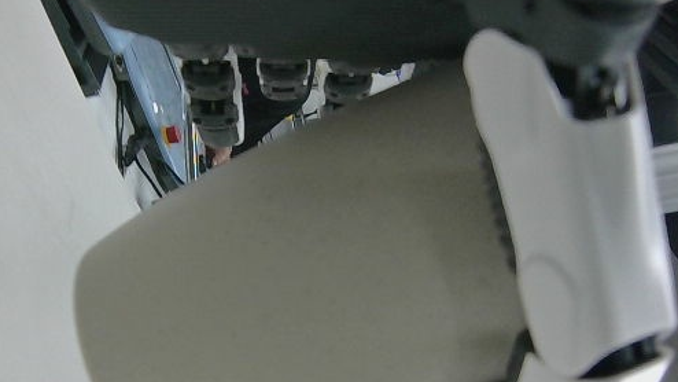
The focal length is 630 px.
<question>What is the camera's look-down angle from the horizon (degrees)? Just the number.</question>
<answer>2</answer>
